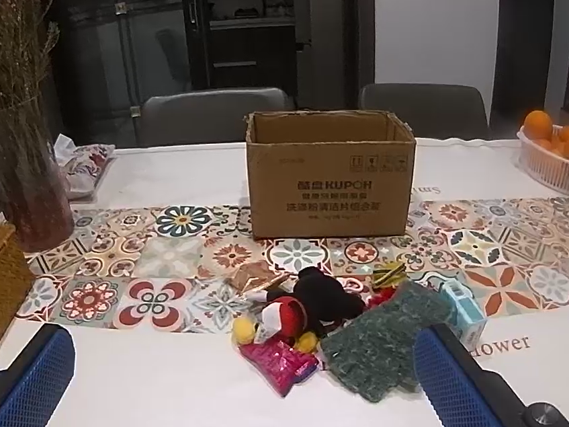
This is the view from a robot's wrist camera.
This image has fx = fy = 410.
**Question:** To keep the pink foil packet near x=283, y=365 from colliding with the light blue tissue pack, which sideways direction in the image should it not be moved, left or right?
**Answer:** right

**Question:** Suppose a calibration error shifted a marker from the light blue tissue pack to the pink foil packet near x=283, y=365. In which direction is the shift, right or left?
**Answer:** left

